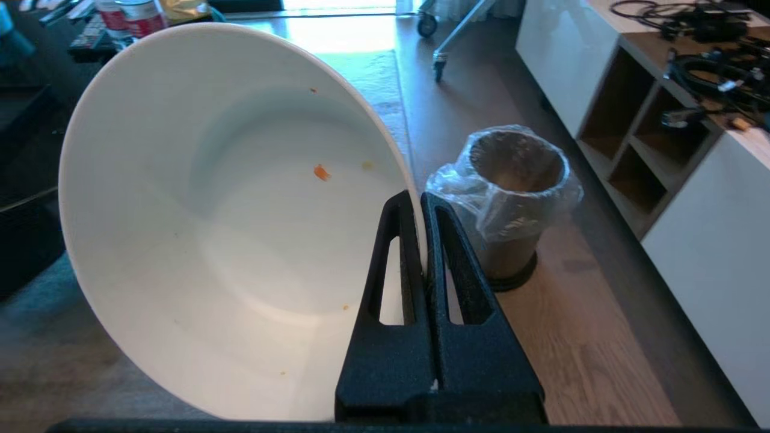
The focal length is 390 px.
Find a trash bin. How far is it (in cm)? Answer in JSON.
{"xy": [501, 212], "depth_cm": 69.4}
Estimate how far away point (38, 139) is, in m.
0.590
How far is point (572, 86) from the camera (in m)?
1.152
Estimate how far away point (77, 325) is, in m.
0.861
